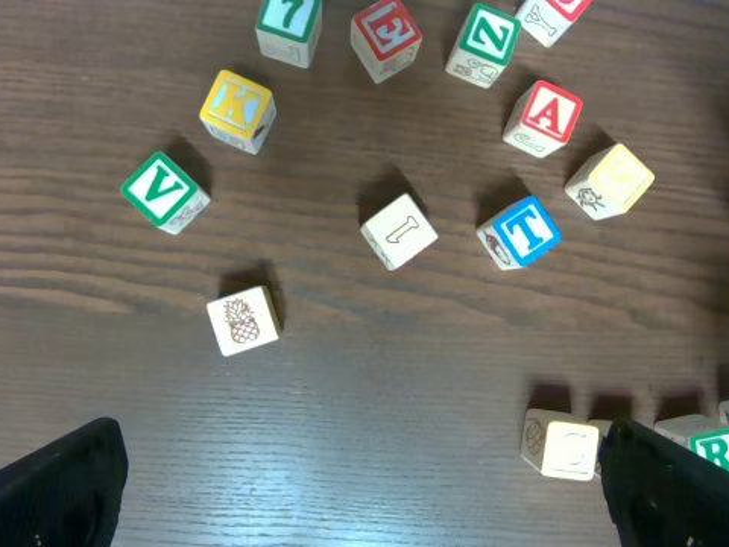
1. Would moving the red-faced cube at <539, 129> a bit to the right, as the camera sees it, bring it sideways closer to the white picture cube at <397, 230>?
No.
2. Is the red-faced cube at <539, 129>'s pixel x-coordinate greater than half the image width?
Yes.
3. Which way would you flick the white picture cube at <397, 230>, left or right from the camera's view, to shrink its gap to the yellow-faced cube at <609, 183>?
Right.
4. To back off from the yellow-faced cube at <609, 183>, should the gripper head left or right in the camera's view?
Left.
